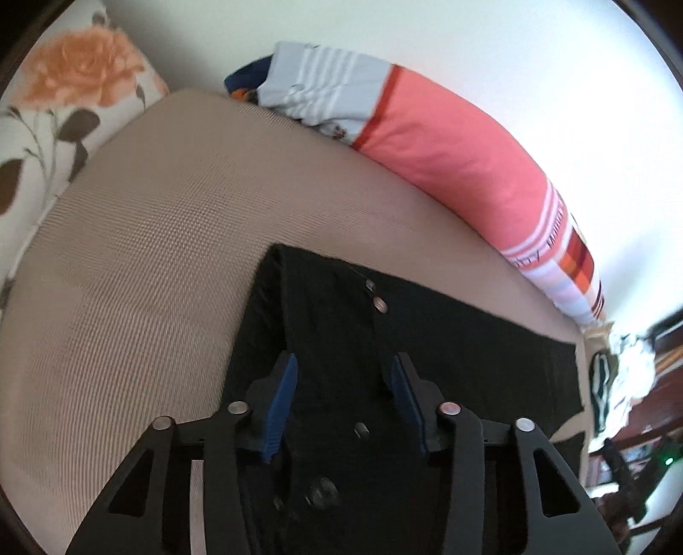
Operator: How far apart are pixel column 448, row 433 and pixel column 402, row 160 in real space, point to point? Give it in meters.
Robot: Just about 0.313 m.
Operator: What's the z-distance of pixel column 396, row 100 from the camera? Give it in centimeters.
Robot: The camera is 24.3 cm from pixel column 396, row 100.
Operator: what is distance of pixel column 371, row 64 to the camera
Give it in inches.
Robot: Around 9.1 in.
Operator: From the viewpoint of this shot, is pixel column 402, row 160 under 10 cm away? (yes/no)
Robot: no
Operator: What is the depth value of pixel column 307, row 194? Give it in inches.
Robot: The depth is 9.2 in.
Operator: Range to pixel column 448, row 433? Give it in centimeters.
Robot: Maybe 6.9 cm.
